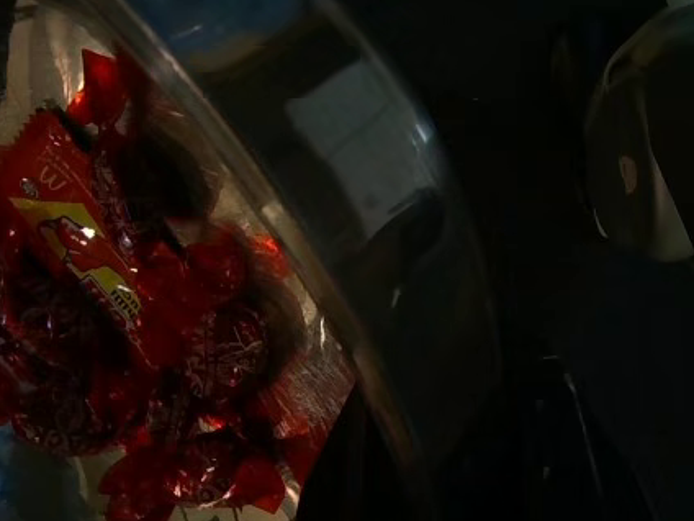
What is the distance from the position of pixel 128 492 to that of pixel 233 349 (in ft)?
0.202

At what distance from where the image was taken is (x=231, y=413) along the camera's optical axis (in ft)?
0.601

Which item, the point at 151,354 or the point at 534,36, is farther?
the point at 534,36

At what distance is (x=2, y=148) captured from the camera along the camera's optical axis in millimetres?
163

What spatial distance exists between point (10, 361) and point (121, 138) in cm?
8.0

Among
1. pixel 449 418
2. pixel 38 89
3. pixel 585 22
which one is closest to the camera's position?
pixel 449 418

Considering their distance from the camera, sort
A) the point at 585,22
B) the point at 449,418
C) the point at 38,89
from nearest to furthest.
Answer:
the point at 449,418
the point at 38,89
the point at 585,22

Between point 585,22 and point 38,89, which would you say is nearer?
point 38,89

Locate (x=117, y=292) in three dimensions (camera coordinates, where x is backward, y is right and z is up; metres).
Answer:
(-0.184, -0.062, -0.009)

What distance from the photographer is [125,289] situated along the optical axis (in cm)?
18.5

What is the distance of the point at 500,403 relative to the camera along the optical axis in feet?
0.247

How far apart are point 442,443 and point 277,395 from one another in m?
0.112

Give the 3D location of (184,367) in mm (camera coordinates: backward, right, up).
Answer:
(-189, -46, -30)

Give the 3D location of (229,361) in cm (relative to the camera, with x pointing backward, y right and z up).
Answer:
(-17.8, -3.1, -2.7)

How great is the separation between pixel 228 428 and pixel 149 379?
0.030m

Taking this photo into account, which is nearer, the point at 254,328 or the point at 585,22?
the point at 254,328

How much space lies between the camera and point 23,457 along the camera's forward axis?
210 mm

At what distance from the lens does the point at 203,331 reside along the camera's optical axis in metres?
0.176

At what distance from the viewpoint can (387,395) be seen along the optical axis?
6.5 cm

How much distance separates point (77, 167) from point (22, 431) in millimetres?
92

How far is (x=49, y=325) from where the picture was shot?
0.189 m

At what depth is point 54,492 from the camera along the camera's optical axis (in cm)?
21.1
